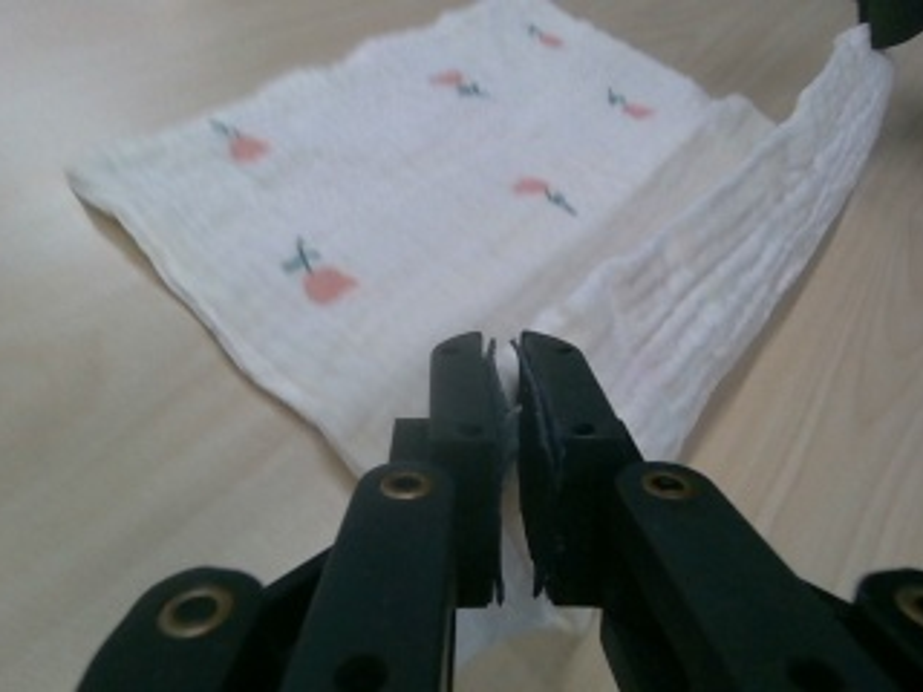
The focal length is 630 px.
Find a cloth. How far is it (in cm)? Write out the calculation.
Location: (494, 180)
Edge pixels: (143, 249), (831, 217)
Span in the image = √((831 − 143)² + (249 − 217)²) = 689 px
True span ≈ 26.1 cm
Distance from the camera = focal length × true span ÷ span in the image = 630 × 26.1 ÷ 689 = 23.9 cm
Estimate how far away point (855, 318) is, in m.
0.227
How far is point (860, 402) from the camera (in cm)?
20.1
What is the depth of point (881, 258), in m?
0.255
